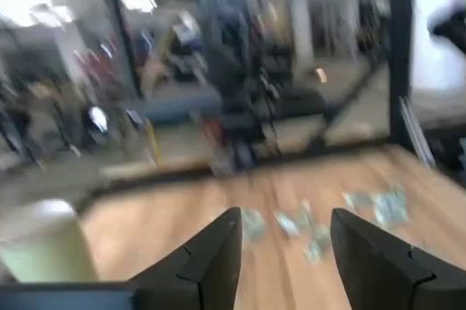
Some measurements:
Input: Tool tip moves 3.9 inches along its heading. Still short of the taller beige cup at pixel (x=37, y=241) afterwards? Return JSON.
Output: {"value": true}
